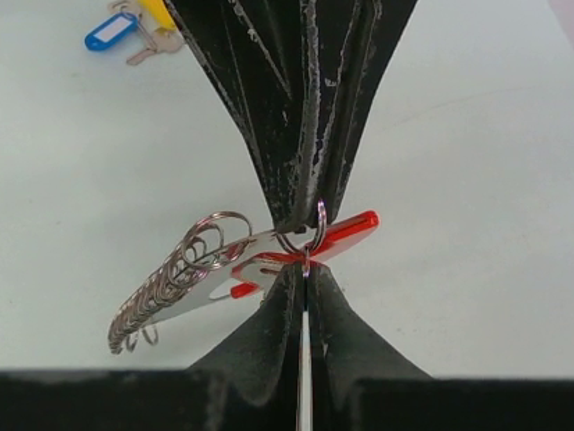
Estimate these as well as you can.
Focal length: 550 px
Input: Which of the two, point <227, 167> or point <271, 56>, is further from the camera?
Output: Point <227, 167>.
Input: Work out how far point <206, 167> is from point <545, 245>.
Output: 34.1 cm.
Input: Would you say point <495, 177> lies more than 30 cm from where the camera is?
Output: Yes.
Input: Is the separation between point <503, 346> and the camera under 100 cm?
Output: Yes.
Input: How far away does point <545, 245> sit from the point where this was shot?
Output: 52.7 cm.
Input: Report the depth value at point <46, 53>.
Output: 41.5 cm.
